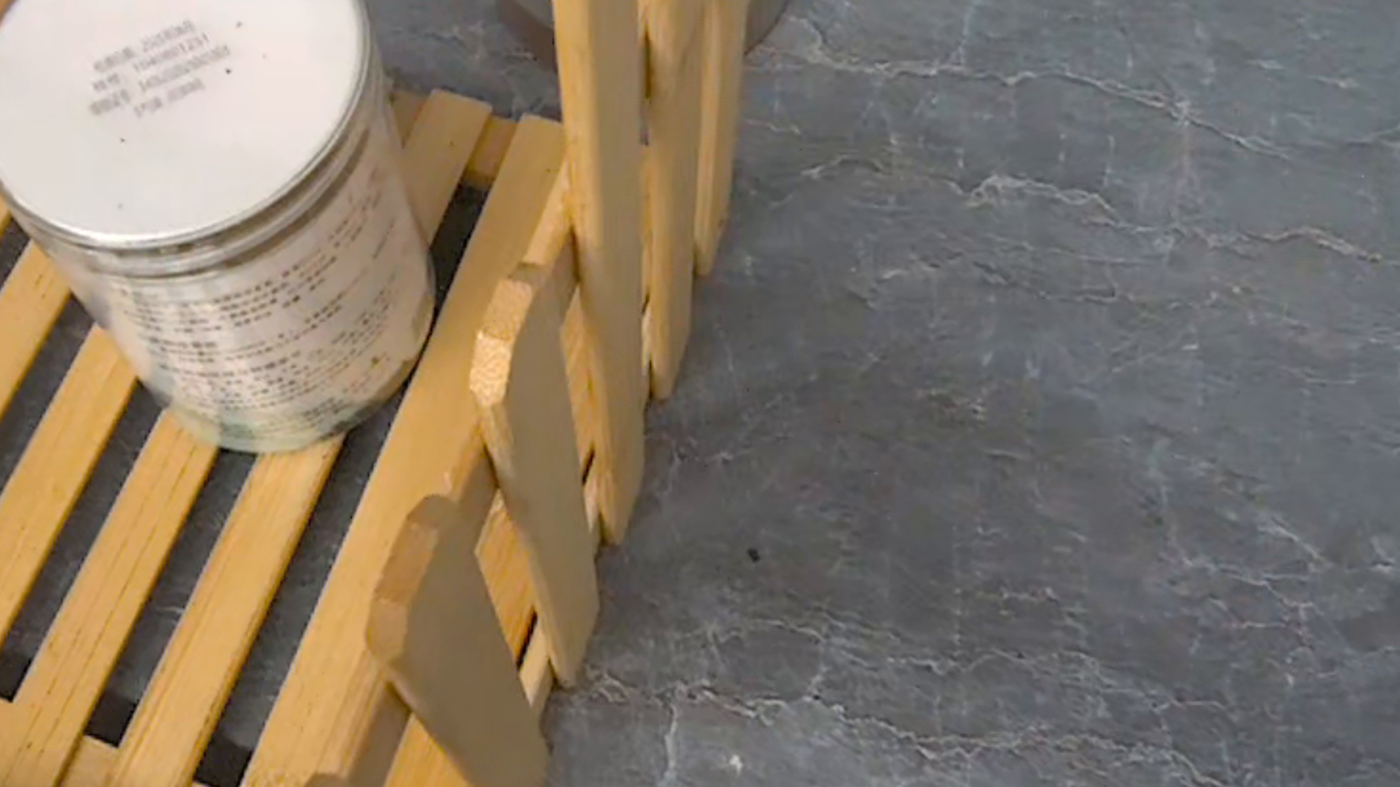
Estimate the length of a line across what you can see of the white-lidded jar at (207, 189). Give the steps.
True size ≈ 7.7 cm
Edges: (72, 286), (379, 67)
Apparent size = √((379 − 72)² + (286 − 67)²) = 377 px
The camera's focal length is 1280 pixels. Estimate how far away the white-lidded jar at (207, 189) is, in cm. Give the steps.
Depth = focal length × true size / apparent size = 1280 × 7.7 / 377 = 26.1 cm
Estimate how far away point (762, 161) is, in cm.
39.6
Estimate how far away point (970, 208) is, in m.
0.38
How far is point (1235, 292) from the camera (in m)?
0.36
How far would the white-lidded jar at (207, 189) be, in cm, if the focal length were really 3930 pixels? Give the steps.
Depth = focal length × true size / apparent size = 3930 × 7.7 / 377 = 80.3 cm
